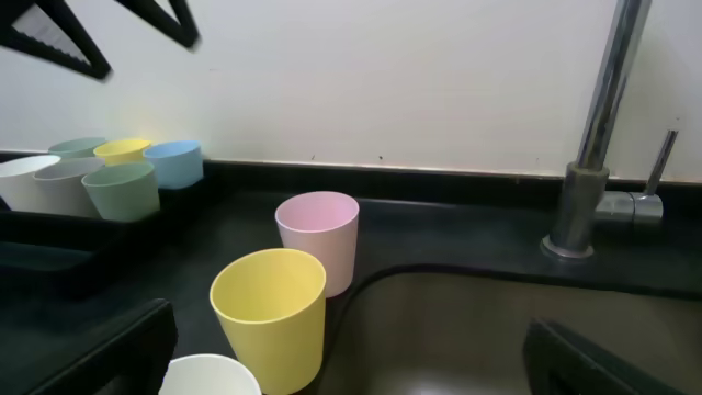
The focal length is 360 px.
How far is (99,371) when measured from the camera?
68 millimetres

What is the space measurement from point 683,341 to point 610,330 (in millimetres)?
59

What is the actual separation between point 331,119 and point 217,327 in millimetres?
304

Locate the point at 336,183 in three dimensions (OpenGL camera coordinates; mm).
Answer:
(-19, 25, -525)

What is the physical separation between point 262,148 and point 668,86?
0.518 meters

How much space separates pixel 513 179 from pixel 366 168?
19.5cm

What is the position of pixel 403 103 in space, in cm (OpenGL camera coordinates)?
(7.0, 12.7, -46.9)

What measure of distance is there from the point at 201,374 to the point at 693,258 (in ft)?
1.592

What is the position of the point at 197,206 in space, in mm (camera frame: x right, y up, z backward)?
(-217, -8, -513)

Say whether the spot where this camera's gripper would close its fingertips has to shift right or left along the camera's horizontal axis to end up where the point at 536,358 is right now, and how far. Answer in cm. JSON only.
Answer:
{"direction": "right", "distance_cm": 4.7}

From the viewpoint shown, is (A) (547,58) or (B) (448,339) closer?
(B) (448,339)

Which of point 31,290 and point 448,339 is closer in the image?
point 448,339

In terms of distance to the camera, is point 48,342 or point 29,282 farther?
point 29,282

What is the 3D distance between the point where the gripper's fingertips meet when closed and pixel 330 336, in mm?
220

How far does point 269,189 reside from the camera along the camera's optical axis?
1.820ft

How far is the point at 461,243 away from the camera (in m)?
0.416

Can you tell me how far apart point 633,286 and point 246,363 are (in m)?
0.364

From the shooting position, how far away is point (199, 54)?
1.639 feet

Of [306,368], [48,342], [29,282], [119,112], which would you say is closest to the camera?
[306,368]

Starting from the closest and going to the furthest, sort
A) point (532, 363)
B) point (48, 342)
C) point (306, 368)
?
point (532, 363) → point (306, 368) → point (48, 342)

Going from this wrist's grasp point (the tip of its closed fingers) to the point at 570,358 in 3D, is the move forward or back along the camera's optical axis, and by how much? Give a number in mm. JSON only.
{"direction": "back", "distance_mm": 20}

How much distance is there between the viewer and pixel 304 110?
501mm

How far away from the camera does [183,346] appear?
0.301 m

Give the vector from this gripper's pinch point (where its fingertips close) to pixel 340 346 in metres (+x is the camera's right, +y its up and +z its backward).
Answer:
(-0.008, -0.091, -0.212)

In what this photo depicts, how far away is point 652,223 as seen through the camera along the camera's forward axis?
362 millimetres

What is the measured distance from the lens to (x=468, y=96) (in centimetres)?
44.9

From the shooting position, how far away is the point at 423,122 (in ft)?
1.554
